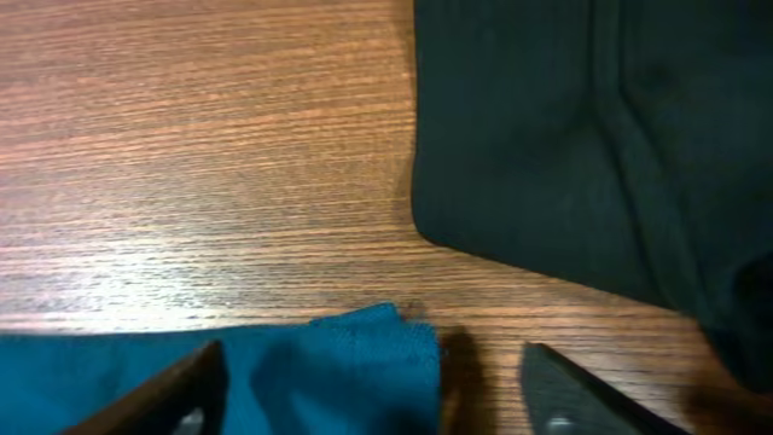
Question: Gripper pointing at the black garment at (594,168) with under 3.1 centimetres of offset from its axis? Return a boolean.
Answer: false

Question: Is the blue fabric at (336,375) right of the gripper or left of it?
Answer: From what I can see, left.

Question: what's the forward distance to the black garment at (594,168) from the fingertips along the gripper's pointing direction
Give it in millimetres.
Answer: Looks like 20 millimetres.

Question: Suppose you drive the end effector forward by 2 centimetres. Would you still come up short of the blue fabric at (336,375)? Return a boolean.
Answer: false

